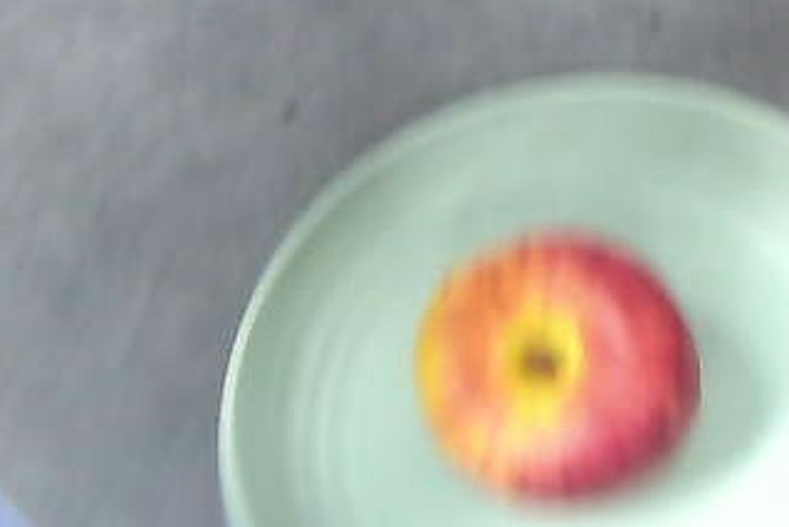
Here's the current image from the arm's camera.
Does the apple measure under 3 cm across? no
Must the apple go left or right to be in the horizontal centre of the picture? left
